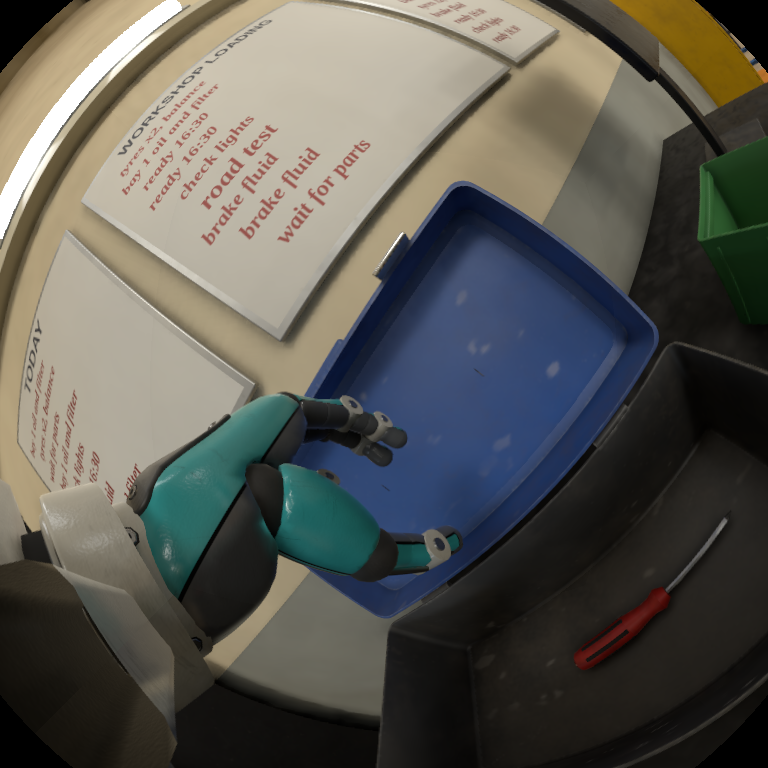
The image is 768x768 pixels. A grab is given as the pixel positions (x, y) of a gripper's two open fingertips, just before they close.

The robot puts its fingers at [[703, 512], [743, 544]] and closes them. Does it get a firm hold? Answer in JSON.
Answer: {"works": false, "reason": "off_balance"}

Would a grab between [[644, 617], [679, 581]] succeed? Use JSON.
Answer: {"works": false, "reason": "too_narrow"}

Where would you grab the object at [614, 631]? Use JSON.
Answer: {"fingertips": [[650, 585], [674, 615]]}

